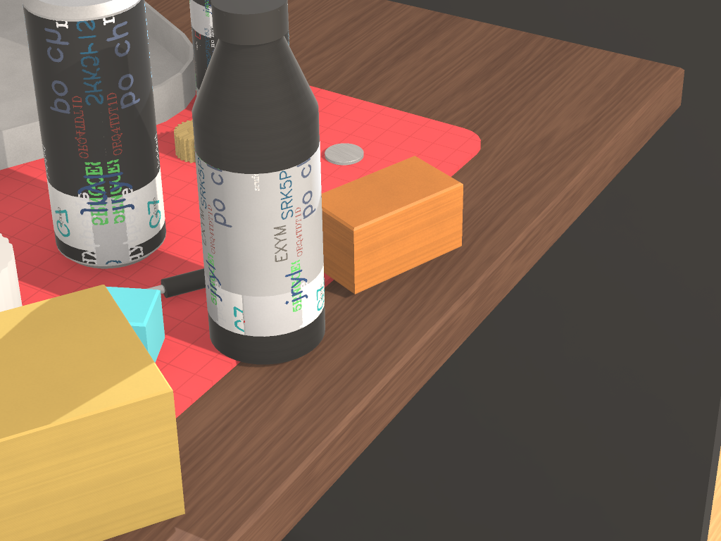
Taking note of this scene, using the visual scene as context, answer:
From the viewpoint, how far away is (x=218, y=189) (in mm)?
647

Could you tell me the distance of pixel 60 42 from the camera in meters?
0.688

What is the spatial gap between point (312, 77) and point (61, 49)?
261 mm

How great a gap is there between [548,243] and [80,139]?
0.811 feet

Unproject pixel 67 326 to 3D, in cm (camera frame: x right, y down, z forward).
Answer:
(-11.2, 2.1, 61.0)

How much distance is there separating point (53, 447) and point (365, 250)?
20.7cm

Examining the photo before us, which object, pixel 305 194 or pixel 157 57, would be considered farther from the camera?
pixel 157 57

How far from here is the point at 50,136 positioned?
2.363ft

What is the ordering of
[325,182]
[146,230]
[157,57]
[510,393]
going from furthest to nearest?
[510,393]
[157,57]
[325,182]
[146,230]

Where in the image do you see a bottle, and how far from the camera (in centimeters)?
[259, 189], 64.2 centimeters

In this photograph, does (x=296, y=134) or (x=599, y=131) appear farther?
(x=599, y=131)

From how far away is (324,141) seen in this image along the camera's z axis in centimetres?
85.8

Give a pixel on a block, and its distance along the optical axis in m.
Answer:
(390, 223), 0.727 m

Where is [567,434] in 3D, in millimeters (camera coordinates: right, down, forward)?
(170, 135, 1311)

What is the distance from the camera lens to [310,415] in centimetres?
66.5

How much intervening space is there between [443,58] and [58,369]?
1.401 ft

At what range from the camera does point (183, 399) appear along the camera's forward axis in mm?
671

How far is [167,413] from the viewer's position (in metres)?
0.581

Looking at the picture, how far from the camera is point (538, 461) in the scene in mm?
1343
